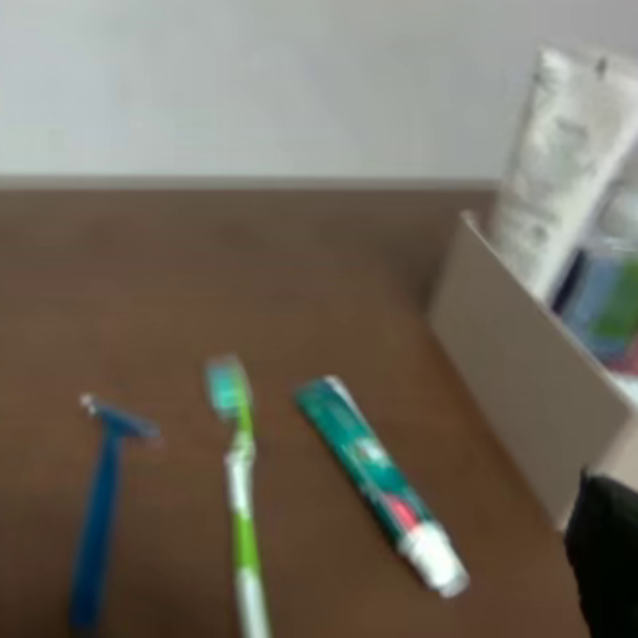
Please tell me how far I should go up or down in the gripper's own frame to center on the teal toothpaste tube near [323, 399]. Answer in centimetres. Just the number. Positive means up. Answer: -15.2
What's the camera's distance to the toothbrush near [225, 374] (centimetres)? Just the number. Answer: 39.9
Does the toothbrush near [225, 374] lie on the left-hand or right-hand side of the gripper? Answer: left
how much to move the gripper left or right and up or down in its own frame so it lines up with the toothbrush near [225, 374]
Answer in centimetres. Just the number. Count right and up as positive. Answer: [-2.1, -15.0]
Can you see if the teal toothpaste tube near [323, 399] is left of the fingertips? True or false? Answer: False.
